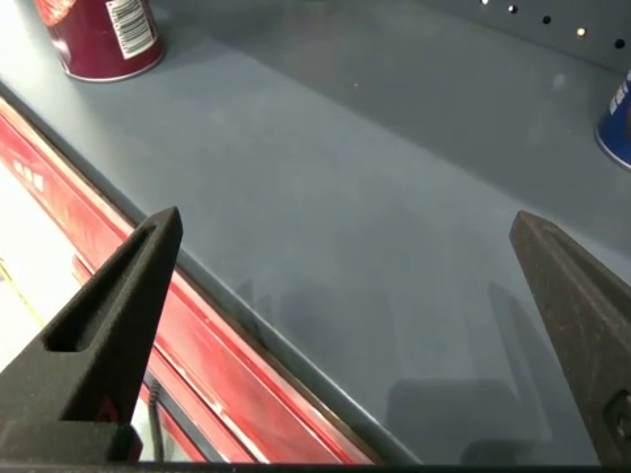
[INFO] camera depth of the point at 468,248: 20.2cm
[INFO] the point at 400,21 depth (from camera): 36.1cm
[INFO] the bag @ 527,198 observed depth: Not in the image
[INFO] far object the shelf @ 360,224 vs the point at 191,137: The point at 191,137
